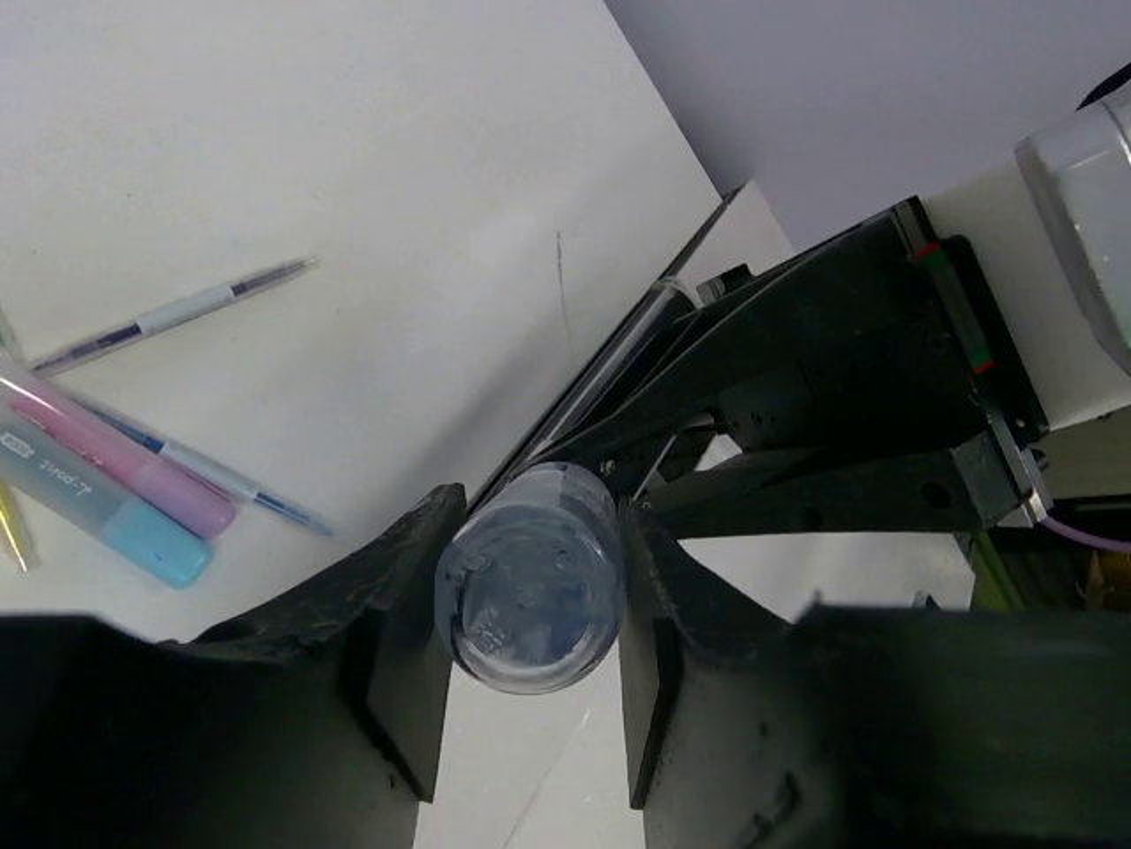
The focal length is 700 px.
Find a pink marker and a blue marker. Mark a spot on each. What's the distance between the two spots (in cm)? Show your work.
Pink marker: pixel (189, 503), depth: about 31.5 cm
Blue marker: pixel (230, 481), depth: about 33.8 cm
Difference across the image: about 1.1 cm
Depth difference = 33.8 - 31.5 = 2.3 cm
Straight-line distance = sqrt(difference across the image^2 + depth difference^2) = sqrt(1.1^2 + 2.3^2) = 2.5 cm
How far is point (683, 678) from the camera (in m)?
0.061
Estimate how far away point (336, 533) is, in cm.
37.5
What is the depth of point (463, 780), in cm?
39.6
